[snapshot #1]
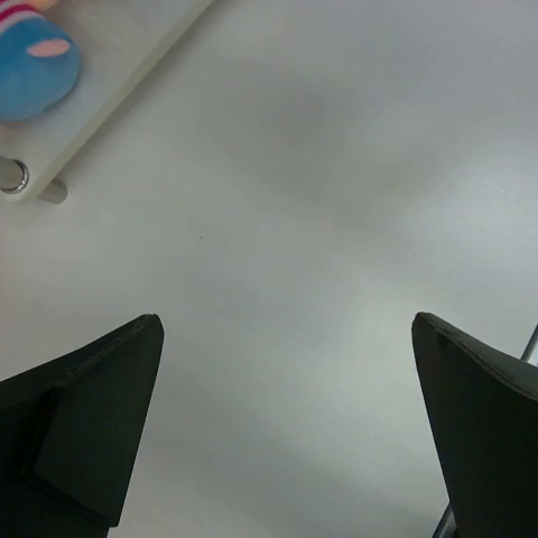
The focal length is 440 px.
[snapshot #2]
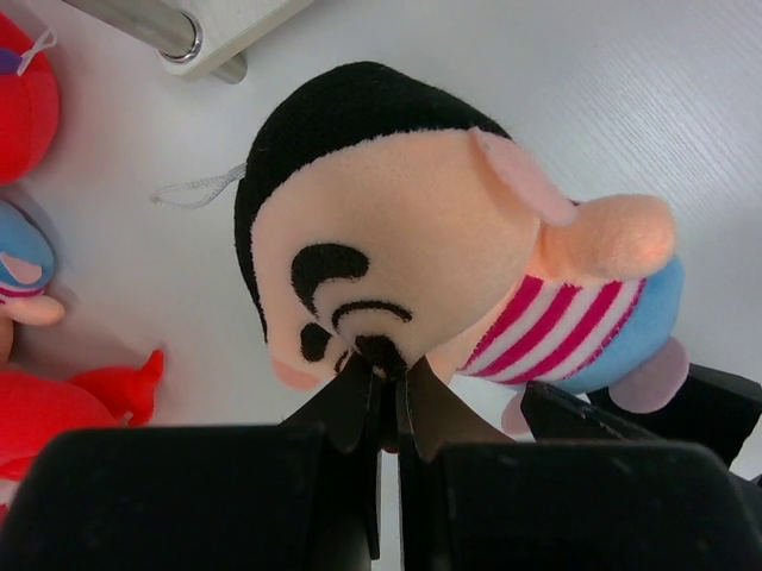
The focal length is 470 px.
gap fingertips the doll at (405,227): 6.5 cm.
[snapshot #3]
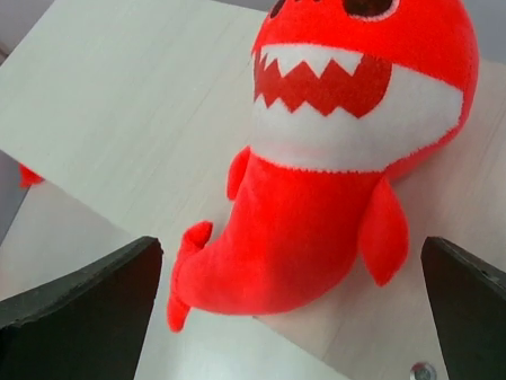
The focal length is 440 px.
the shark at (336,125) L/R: Right.
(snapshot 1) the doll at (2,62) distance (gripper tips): 31.0 cm.
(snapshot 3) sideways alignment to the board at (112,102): 15.3 cm to the left.
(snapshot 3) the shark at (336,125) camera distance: 18.3 cm.
